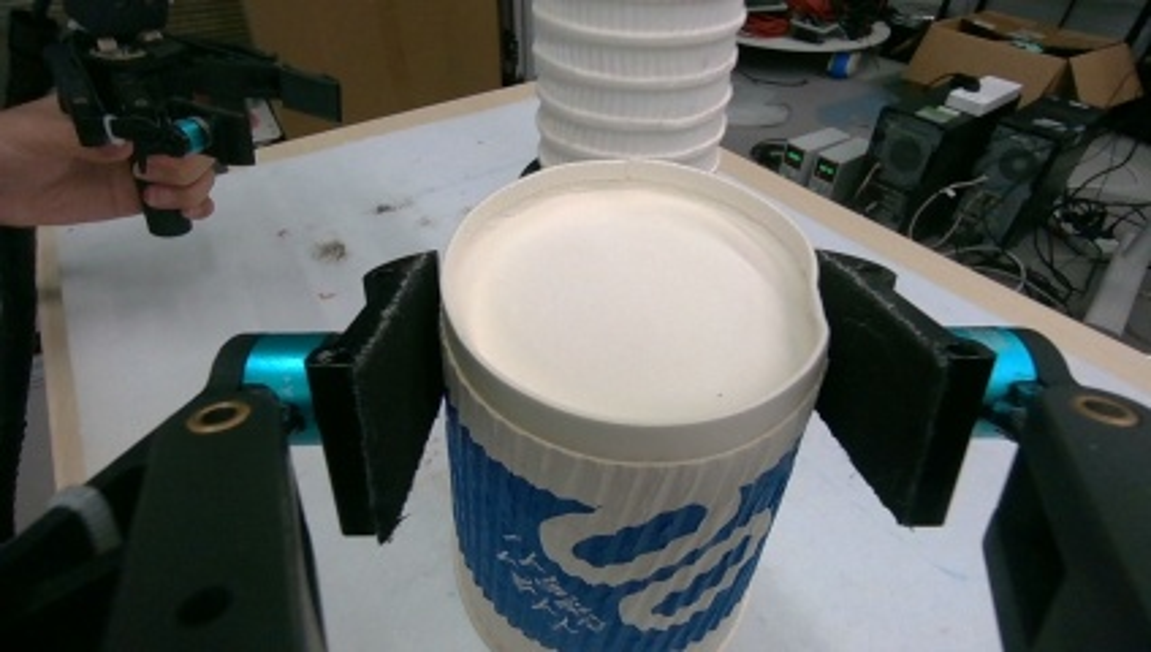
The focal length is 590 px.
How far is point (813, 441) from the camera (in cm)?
31.5
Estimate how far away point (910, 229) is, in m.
1.535
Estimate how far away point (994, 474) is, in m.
0.301
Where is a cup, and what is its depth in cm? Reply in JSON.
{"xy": [633, 327], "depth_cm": 9.0}
